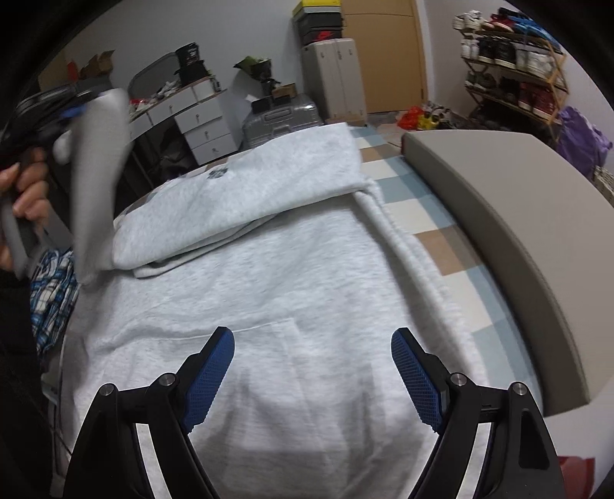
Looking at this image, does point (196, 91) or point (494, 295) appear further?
point (196, 91)

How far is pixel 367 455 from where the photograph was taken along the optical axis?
12.0 cm

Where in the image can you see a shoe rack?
(514, 65)

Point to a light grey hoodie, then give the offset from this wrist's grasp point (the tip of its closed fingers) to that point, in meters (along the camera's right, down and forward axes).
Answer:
(292, 276), offset (-0.021, -0.028, 0.097)

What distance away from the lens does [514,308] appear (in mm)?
161

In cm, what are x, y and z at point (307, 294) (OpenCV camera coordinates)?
(-0.5, 2.4, 20.9)

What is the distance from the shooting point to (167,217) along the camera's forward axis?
296mm

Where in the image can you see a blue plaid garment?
(50, 292)

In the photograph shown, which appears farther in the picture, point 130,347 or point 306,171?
point 306,171

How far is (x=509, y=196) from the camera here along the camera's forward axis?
0.595 ft

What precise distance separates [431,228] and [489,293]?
100mm

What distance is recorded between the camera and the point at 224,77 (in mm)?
1348

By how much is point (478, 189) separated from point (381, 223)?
12.0cm

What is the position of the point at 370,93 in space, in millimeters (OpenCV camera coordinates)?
(492, -1480, 1575)

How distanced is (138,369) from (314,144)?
39.4cm

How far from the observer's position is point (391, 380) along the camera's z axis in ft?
0.495

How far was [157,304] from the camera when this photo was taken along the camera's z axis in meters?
0.252

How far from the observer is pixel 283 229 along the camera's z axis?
0.911ft

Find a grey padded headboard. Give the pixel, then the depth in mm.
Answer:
(510, 238), 160 mm

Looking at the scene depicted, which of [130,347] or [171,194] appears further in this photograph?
[171,194]

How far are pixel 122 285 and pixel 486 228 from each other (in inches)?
19.62
